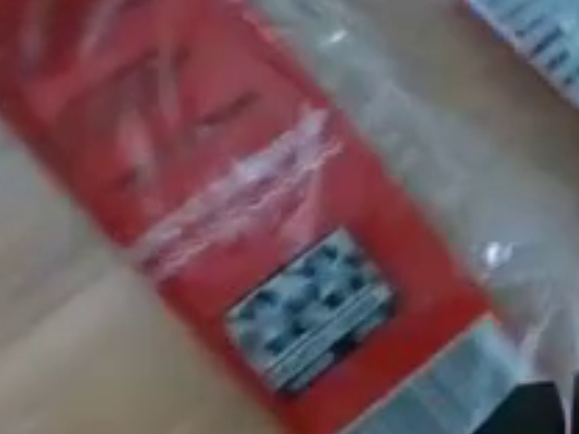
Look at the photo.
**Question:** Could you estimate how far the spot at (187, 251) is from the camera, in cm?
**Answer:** ~16.1 cm.

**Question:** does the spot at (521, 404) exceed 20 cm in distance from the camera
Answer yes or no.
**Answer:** No.

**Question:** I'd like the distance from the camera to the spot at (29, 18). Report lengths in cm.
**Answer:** ~16.3 cm.

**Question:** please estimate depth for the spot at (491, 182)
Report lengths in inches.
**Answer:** ~6.7 in.

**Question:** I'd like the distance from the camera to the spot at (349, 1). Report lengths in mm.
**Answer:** ~170 mm.

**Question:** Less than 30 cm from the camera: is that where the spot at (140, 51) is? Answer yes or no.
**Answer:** Yes.

